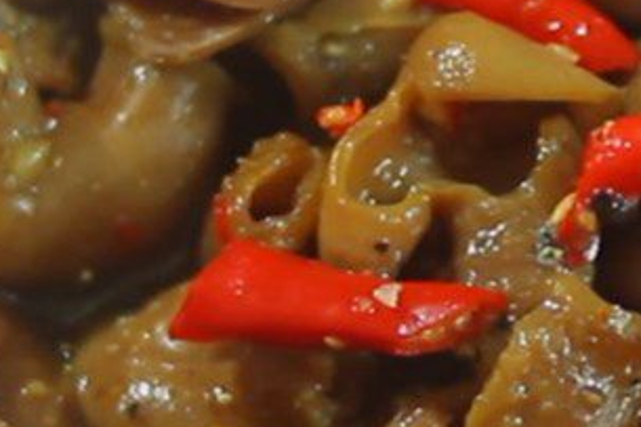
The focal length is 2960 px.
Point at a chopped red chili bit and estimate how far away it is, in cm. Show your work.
Position in the image: (326, 303)
Edge pixels: (183, 295), (499, 316)
Size in the image = sqrt((499 - 183)**2 + (316 - 295)**2) = 317 px
Physical size ~ 4.1 cm
Depth = focal length * physical size / size in the image = 2960 * 4.1 / 317 = 38.3 cm
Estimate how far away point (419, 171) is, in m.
0.401
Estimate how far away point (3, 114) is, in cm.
40.0
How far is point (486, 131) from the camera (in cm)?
40.6
